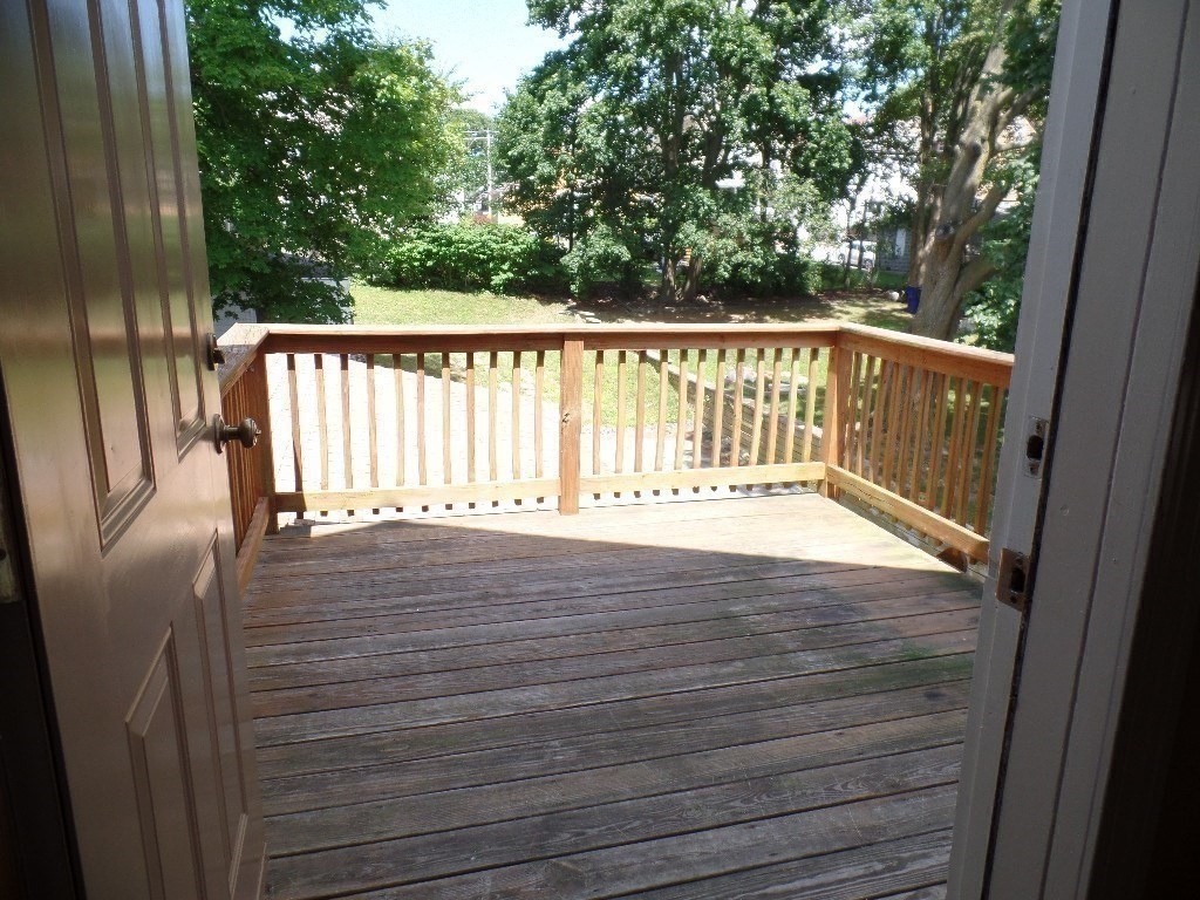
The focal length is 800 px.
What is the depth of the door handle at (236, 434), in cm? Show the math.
Edges: (213, 434), (259, 434)
Physical size ~ 7.9 cm
Size in the image = 259 - 213 = 46 px
Depth = focal length * physical size / size in the image = 800 * 7.9 / 46 = 137.4 cm
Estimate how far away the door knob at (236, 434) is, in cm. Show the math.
Edges: (214, 434), (259, 434)
Physical size ~ 7.9 cm
Size in the image = 259 - 214 = 45 px
Depth = focal length * physical size / size in the image = 800 * 7.9 / 45 = 140.4 cm
